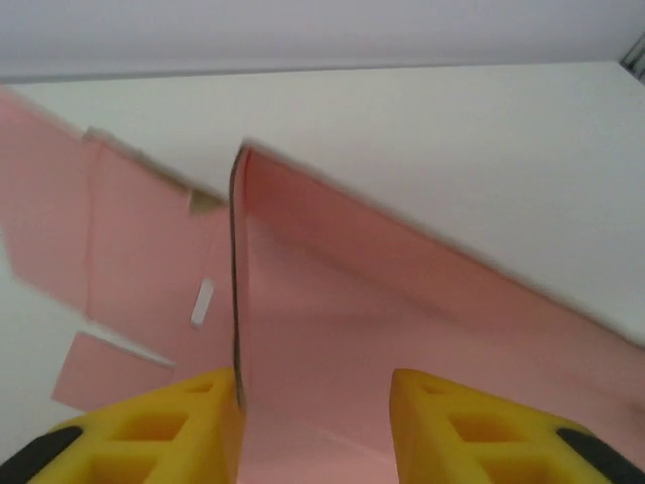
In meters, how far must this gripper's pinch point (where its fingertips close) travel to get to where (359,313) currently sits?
0.177

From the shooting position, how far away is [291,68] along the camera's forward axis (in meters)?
0.443

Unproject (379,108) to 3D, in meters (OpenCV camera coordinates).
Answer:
(0.063, -0.138, 0.409)

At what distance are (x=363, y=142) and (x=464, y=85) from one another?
175 mm

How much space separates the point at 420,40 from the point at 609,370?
1.309 feet

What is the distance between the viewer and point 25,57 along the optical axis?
1.199 ft

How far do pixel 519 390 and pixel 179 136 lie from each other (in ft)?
1.077

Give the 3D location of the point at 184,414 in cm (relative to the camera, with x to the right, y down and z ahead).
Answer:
(-2.4, 3.1, 7.0)

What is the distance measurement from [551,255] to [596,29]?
16.21 inches

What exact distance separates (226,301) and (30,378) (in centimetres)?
11.6

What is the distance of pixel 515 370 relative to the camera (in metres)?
0.264

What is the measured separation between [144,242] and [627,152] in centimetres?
49.7

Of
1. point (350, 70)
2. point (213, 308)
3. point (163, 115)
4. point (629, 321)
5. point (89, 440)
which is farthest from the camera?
point (350, 70)

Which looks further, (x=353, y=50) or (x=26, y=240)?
(x=353, y=50)

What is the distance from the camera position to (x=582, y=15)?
0.517 metres

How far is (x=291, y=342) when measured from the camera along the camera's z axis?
0.248 metres

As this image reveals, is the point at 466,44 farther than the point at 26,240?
Yes

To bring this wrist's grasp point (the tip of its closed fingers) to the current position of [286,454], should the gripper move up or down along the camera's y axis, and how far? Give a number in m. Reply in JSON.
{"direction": "down", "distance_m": 0.082}

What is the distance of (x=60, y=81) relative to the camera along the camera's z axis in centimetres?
36.2

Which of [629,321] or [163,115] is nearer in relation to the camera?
[629,321]

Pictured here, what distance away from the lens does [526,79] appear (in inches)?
19.19

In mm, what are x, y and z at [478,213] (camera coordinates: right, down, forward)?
(141, -25, 348)

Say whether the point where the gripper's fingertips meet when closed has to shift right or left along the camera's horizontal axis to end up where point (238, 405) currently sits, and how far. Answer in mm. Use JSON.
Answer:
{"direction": "left", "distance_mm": 19}

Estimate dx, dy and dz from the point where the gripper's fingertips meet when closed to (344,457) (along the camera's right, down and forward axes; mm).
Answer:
(12, 88, 130)

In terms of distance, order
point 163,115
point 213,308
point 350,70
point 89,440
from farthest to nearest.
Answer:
point 350,70 > point 163,115 > point 213,308 > point 89,440

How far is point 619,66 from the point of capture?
549mm

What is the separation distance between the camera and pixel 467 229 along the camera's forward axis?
0.336m
